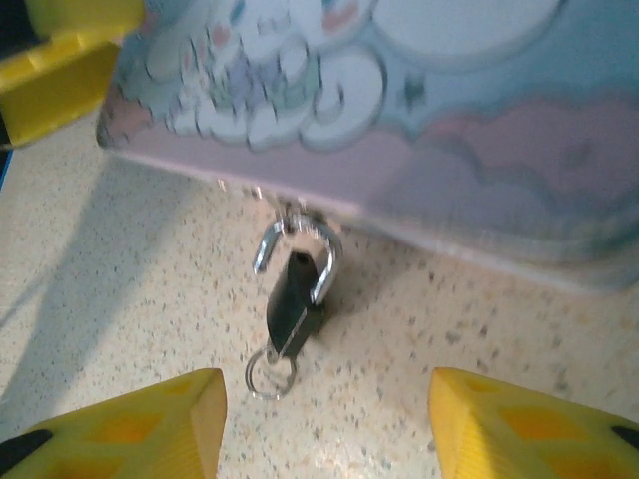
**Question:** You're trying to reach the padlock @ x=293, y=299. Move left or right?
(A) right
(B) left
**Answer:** B

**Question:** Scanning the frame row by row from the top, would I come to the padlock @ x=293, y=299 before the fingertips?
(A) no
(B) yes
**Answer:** B

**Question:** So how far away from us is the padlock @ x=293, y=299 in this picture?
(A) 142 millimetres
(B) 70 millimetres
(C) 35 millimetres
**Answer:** A

